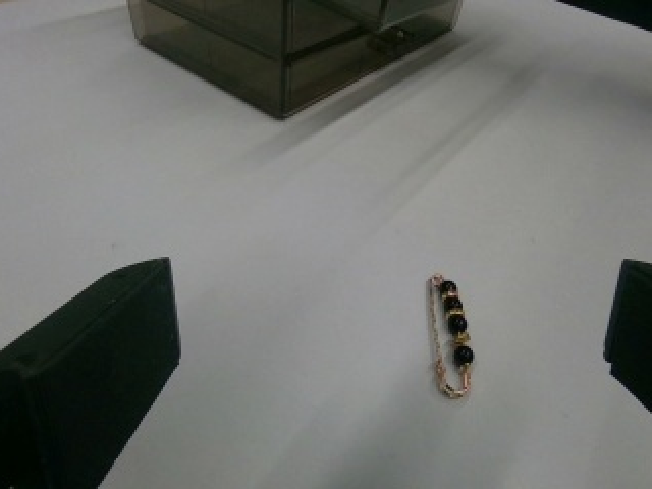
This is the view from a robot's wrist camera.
- the spot at pixel (473,327) z distance from camera: 7.1 inches.
- depth to the spot at pixel (133,210): 8.0 inches.
- the spot at pixel (100,23) distance from viewpoint: 12.6 inches.
- straight-line distance the spot at pixel (133,210) to the spot at pixel (202,92): 4.1 inches.
- depth at the spot at pixel (231,312): 6.8 inches.
- sensor-to-spot at pixel (178,102) distance: 10.4 inches.
